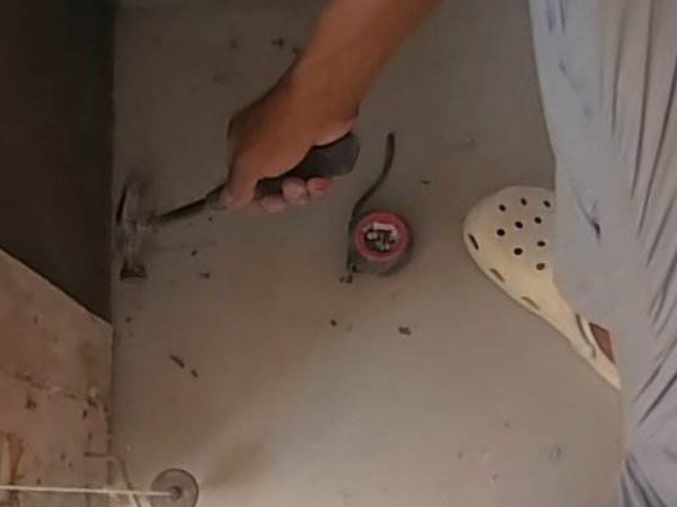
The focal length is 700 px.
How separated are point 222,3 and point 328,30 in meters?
0.40

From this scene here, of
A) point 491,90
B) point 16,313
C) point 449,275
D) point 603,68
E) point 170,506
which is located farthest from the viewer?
point 491,90

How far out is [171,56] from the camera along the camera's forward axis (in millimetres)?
803

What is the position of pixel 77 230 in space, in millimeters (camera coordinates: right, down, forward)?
(-236, -20, 636)

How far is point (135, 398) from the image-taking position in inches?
26.07

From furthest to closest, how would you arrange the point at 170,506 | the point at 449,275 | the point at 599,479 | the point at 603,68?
the point at 449,275, the point at 599,479, the point at 170,506, the point at 603,68

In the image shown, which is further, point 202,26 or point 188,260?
point 202,26

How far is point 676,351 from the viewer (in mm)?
426

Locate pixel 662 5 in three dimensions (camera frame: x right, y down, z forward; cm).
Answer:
(15.2, -11.6, 34.0)

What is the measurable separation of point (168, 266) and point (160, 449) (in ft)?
0.59

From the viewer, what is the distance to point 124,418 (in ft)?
2.15

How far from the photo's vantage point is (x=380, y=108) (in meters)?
0.76

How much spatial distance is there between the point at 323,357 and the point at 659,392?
0.32 m

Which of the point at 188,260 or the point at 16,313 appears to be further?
the point at 188,260

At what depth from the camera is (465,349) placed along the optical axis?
2.218 feet

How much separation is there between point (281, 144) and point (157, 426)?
31.3 cm

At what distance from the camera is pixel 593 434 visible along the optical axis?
2.097 ft

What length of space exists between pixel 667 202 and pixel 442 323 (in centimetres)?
31.6

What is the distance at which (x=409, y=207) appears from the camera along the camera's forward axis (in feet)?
2.36

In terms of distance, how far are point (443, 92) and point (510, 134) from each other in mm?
85

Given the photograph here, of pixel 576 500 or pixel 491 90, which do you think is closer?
pixel 576 500

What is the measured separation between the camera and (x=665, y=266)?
16.21 inches

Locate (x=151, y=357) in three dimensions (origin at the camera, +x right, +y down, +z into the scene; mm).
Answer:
(-181, 102, 677)
